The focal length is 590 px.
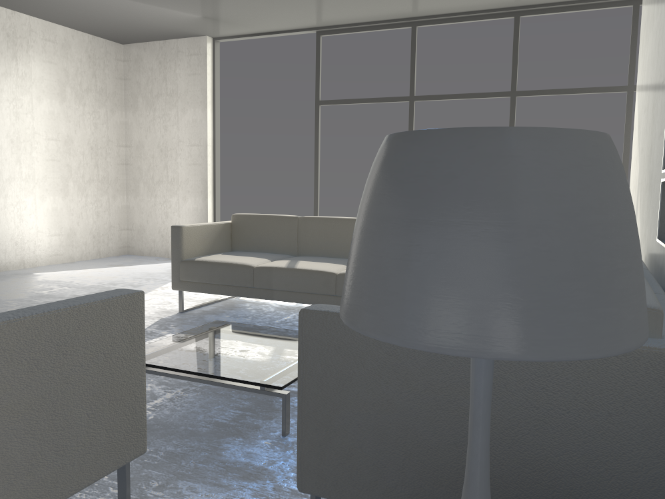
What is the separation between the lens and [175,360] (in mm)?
2277

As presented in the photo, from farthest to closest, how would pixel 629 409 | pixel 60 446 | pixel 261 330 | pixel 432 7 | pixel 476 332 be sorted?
pixel 432 7, pixel 261 330, pixel 60 446, pixel 629 409, pixel 476 332

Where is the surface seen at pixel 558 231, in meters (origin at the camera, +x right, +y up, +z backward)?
(0.21, 0.02, -0.54)

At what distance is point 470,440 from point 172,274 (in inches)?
138

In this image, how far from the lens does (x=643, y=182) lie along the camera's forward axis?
9.97 feet

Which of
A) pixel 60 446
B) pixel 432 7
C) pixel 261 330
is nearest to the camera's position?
pixel 60 446

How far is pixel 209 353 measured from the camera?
238 cm

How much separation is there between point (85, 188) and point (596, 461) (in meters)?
6.45

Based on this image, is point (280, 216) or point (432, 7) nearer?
point (280, 216)

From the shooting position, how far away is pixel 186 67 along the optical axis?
6.64 m

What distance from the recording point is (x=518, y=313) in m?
0.54

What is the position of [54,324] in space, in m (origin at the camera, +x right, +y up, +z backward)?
(-0.60, -0.16, -1.27)

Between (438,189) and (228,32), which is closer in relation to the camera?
(438,189)

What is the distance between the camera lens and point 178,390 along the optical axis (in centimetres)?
249

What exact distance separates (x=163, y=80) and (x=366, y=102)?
246cm

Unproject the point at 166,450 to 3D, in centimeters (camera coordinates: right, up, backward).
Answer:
(-54, -66, -193)

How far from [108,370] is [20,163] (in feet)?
17.1

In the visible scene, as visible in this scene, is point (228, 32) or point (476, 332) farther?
point (228, 32)

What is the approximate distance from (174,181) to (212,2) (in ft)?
7.28

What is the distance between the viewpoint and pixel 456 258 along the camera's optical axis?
0.55 metres

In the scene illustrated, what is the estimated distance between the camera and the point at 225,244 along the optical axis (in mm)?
4428

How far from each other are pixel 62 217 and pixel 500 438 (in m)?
6.11

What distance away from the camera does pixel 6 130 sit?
5.66 metres
